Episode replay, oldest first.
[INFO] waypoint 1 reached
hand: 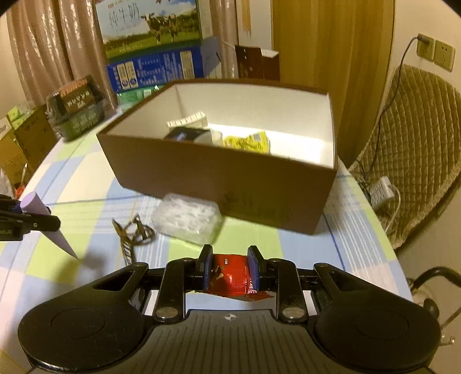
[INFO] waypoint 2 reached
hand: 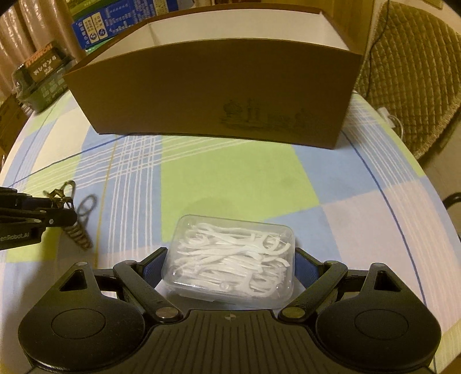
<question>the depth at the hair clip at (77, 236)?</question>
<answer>~196 millimeters</answer>
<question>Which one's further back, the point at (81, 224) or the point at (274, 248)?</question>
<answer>The point at (81, 224)</answer>
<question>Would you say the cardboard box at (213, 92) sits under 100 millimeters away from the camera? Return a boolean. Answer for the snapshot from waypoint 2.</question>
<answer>False</answer>
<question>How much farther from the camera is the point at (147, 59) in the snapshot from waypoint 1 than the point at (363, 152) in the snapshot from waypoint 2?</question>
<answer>218 millimeters</answer>
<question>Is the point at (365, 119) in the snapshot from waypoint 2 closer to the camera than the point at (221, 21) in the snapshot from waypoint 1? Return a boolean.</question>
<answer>True</answer>
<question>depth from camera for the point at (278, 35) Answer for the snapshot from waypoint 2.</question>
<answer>~305 millimeters</answer>
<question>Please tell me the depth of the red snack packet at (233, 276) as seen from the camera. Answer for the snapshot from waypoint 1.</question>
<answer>~117 millimeters</answer>
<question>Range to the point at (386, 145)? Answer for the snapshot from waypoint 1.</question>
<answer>~645 millimeters</answer>
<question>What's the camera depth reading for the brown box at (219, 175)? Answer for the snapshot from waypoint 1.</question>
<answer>~254 millimeters</answer>
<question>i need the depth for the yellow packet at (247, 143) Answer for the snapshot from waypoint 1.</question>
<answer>~403 millimeters</answer>
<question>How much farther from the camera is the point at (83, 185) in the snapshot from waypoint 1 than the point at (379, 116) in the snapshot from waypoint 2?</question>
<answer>145 millimeters</answer>
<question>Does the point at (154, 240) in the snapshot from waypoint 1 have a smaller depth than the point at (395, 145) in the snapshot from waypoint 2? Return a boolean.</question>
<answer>False</answer>
